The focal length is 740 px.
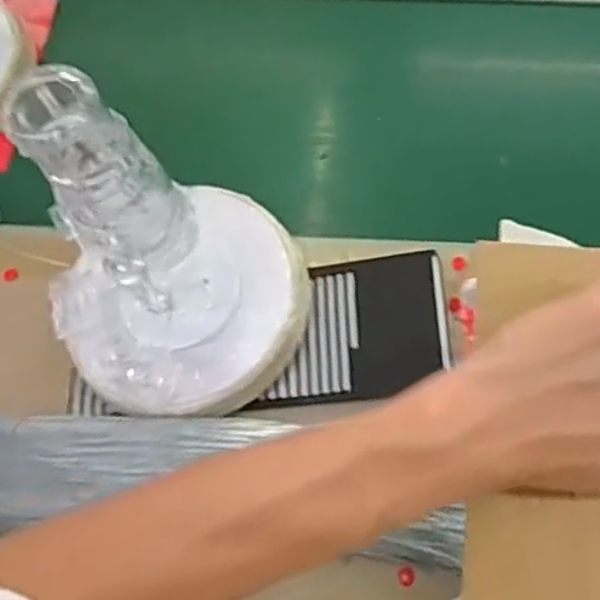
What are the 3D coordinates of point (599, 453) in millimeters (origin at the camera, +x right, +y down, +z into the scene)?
(115, 58, 287)

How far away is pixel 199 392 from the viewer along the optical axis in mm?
658

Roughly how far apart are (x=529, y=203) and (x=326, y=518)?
2.388ft

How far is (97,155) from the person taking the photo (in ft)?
1.468

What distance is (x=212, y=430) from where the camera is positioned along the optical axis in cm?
64.7

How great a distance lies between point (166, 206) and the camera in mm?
509

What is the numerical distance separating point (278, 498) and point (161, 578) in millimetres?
48

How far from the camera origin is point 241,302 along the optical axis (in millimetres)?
680

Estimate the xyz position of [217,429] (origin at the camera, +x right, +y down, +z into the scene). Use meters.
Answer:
(-0.063, 0.100, 0.649)

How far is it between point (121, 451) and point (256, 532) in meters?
0.377

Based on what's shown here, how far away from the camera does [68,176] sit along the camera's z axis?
44.4 centimetres

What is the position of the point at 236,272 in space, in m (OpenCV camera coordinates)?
(-0.054, -0.028, 0.684)

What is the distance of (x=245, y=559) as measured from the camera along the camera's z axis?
30.1cm

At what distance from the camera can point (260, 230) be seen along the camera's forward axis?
686 millimetres

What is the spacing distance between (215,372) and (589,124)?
25.72 inches

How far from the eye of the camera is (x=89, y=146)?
444 mm
